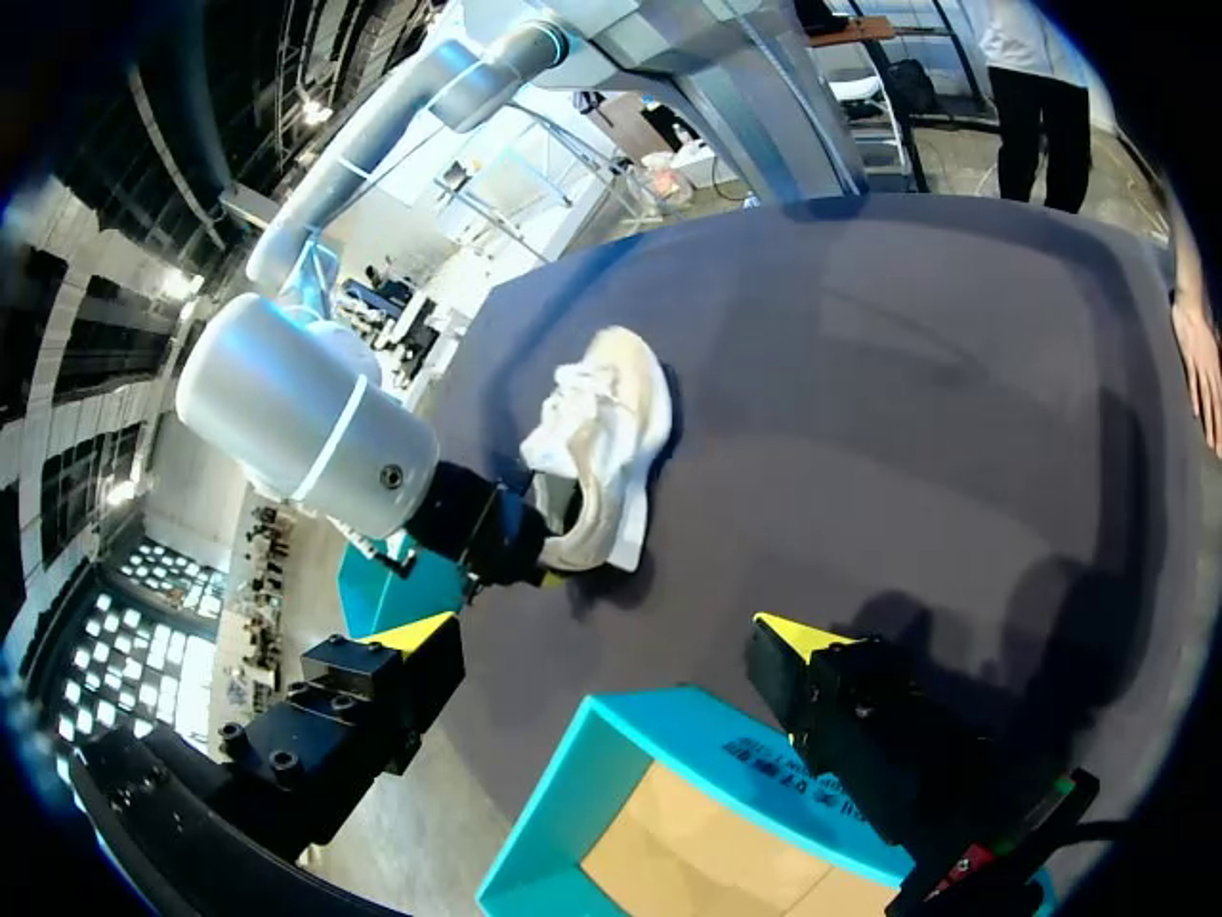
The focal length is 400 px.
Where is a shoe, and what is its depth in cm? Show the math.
Pixel: (600, 434)
Edge pixels: (530, 434), (652, 464)
Apparent size = sqrt((652 - 530)^2 + (464 - 434)^2) = 126 px
Actual size: about 13.2 cm
Depth = focal length * actual size / apparent size = 400 * 13.2 / 126 = 41.9 cm
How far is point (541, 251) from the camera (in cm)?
277.5
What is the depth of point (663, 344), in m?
0.532
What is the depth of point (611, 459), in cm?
40.0
